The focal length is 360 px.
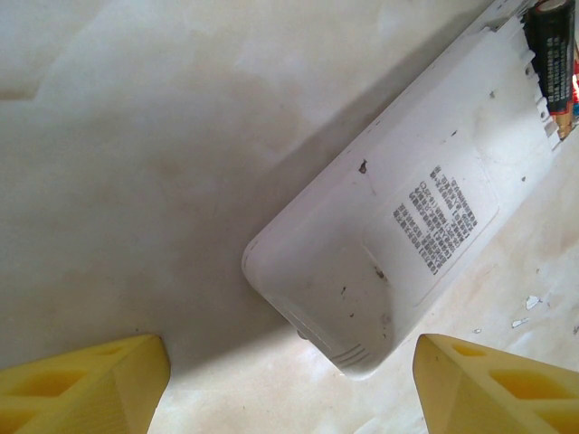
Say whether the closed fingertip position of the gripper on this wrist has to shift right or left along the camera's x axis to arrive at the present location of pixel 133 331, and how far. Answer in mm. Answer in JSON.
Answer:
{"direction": "left", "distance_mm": 38}

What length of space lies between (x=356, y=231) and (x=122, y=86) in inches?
2.46

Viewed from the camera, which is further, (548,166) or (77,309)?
(548,166)

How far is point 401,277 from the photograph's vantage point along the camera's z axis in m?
0.095

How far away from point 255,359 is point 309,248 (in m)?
0.043

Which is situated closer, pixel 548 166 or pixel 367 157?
pixel 367 157

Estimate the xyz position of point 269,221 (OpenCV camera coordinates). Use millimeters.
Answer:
(-4, 0, 97)

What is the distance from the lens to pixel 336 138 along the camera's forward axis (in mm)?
99

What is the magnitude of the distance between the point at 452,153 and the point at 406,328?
0.050 m

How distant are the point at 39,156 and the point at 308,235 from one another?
0.197 feet

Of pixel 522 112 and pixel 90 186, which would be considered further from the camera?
pixel 522 112

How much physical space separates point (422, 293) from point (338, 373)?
4.1 centimetres

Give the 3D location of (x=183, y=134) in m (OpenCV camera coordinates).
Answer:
(-0.024, -0.020, 0.084)

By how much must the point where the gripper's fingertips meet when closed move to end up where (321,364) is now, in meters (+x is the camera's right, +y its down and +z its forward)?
(0.011, 0.012, 0.020)

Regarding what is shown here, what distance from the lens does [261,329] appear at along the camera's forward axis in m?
0.103

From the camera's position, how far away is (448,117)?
0.091 m

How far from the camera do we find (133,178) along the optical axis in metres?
0.082

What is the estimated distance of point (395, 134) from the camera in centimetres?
8.6

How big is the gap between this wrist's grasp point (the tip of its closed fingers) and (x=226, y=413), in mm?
31

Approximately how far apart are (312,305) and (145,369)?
0.043 m

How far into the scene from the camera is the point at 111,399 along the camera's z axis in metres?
0.070

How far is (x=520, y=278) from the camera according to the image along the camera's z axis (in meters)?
0.145

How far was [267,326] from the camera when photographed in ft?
0.339

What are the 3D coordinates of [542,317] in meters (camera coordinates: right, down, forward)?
(0.115, 0.044, 0.157)

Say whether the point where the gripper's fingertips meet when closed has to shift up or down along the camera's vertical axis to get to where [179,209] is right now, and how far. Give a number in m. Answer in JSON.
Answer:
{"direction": "up", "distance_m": 0.037}
